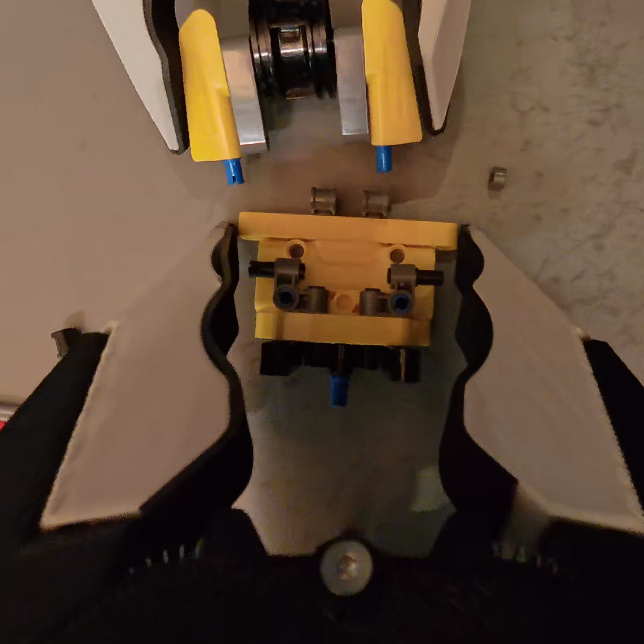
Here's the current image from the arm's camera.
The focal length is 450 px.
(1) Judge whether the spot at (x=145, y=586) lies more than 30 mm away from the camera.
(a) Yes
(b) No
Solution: (a) Yes
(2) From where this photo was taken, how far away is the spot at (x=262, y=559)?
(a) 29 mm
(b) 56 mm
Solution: (b) 56 mm
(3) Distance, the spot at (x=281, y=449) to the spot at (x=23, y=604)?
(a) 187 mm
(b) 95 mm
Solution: (b) 95 mm
